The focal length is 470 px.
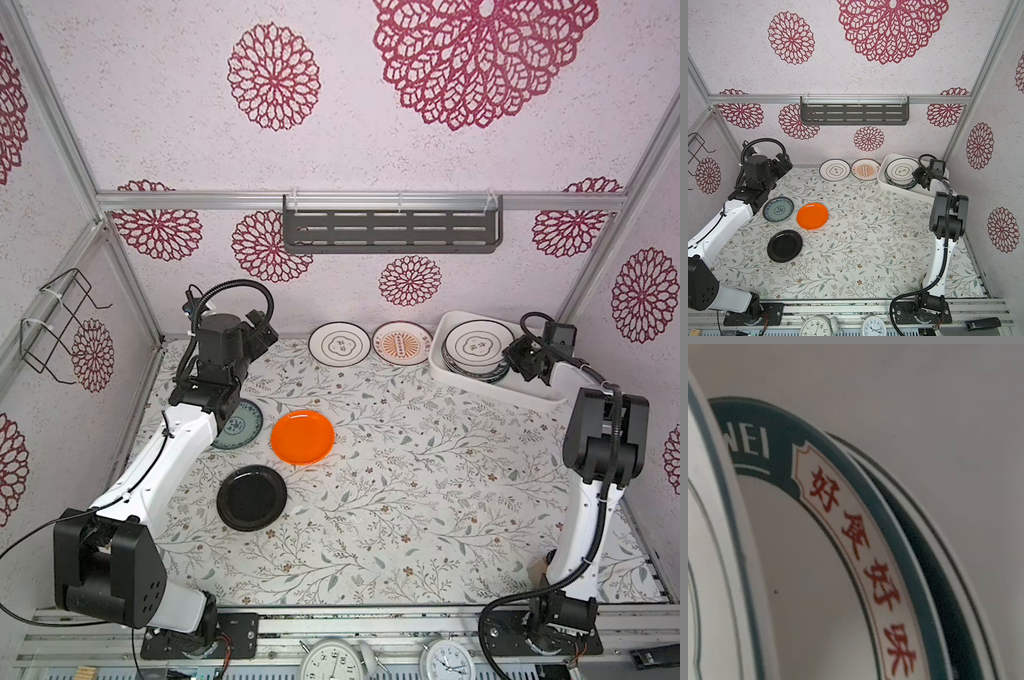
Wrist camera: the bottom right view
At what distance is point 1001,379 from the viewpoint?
0.14 meters

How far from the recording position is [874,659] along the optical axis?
0.13 meters

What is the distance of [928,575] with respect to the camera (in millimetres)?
123

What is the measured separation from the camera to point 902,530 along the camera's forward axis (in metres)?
0.12

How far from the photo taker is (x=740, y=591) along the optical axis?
8.2 cm

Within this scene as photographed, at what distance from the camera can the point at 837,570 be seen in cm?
13.9

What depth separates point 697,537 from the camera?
125 mm

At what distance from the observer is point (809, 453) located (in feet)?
0.45

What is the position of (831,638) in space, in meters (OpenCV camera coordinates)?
(-0.009, 0.035, 0.145)

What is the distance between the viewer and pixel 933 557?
0.12 meters
